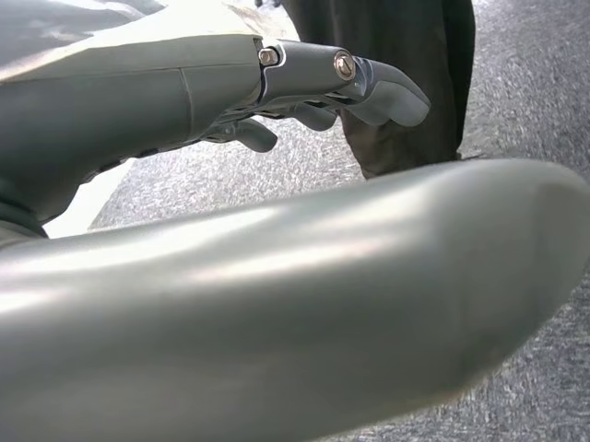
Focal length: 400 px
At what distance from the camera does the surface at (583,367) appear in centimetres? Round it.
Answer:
51
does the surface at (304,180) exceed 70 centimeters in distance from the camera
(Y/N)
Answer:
Y
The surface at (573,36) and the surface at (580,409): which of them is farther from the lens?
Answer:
surface at (573,36)
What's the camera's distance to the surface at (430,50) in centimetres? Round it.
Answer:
49
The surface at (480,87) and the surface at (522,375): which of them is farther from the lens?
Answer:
surface at (480,87)
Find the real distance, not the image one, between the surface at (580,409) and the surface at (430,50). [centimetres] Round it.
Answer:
50
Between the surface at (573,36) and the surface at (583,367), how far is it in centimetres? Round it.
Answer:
82
